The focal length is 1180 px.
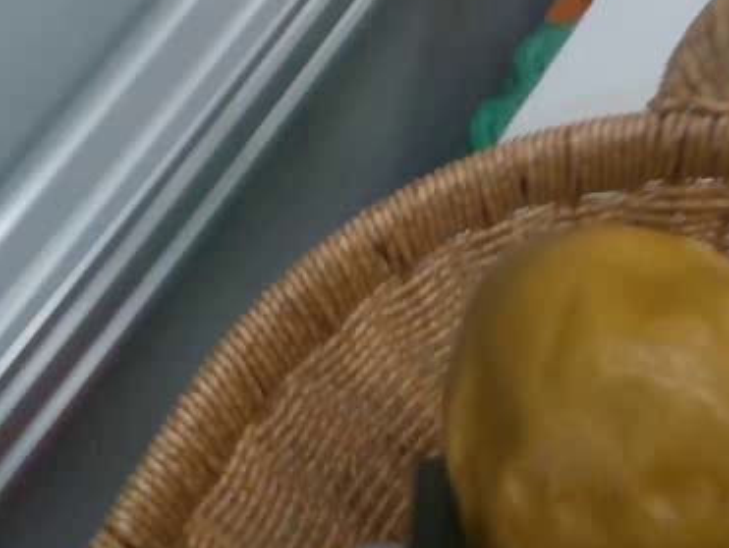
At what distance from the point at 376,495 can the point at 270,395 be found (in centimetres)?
3.9

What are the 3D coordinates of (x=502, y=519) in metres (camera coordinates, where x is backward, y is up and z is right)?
(-0.152, -0.032, 0.018)

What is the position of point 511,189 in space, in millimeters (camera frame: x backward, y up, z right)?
(-317, 23, 39)

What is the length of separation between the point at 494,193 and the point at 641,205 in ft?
0.128

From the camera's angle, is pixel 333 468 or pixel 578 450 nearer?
pixel 578 450

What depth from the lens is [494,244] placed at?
321 millimetres

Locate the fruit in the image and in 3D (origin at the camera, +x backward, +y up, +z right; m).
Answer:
(629, 450), at (-0.147, -0.022, 0.033)

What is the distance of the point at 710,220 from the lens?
30.9cm

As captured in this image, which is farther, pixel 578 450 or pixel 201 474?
pixel 201 474

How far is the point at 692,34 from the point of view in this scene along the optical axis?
0.301 m

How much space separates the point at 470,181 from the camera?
1.037 feet

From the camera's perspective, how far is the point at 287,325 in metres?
0.311

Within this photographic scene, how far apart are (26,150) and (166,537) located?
28.6 cm

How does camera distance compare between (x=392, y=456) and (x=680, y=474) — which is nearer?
(x=680, y=474)

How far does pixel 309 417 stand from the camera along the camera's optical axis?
312mm

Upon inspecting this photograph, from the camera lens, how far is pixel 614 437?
0.147 meters

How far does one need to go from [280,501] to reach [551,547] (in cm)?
16.5

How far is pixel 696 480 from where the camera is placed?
14.7 cm
